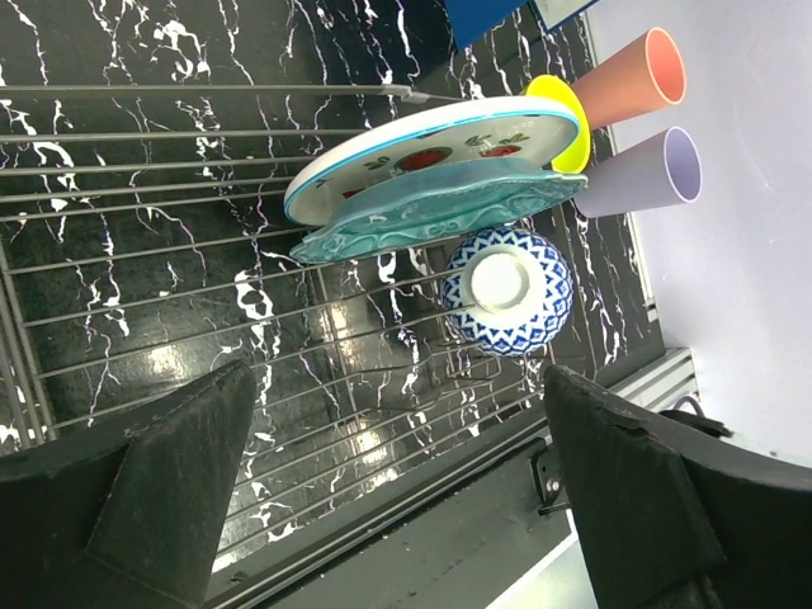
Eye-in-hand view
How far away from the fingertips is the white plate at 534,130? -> About 0.242 meters.
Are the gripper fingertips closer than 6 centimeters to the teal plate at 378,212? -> No.
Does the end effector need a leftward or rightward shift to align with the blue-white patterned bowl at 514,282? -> For the blue-white patterned bowl at 514,282, it's right.
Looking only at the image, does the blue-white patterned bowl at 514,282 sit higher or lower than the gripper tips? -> The blue-white patterned bowl at 514,282 is higher in the image.
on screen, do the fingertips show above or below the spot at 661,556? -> The fingertips appear above the spot at 661,556 in the 2D image.
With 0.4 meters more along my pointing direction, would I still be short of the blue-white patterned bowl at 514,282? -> No.
